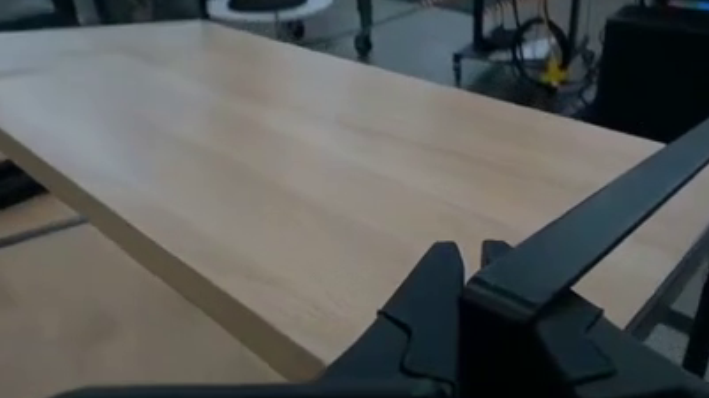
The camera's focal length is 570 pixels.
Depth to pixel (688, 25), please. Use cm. approx. 164.9 cm
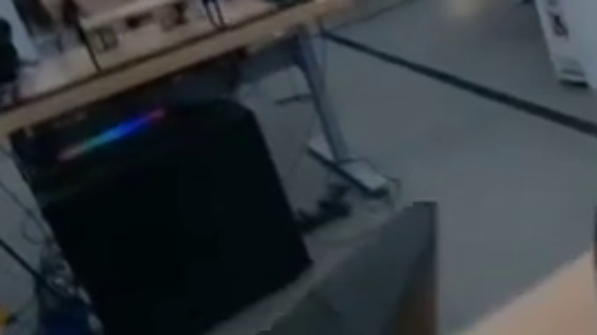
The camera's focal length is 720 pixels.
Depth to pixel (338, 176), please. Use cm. approx. 288.2 cm
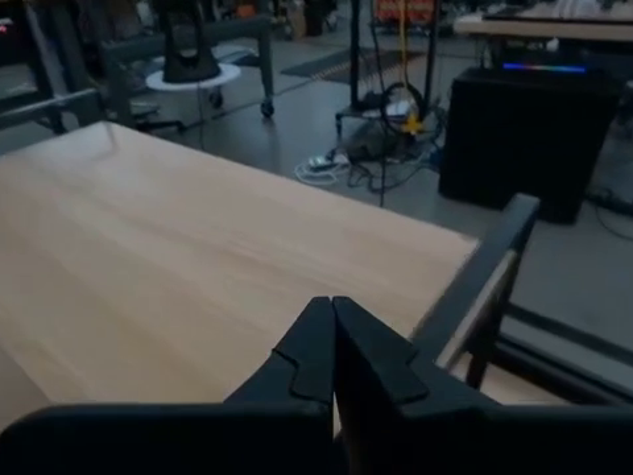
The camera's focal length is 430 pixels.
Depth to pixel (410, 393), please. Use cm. approx. 6.1 cm
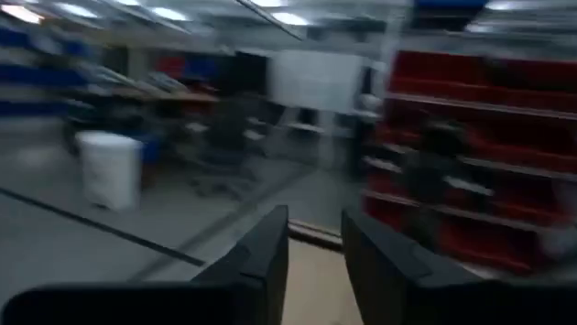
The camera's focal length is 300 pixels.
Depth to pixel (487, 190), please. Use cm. approx. 41.9 cm
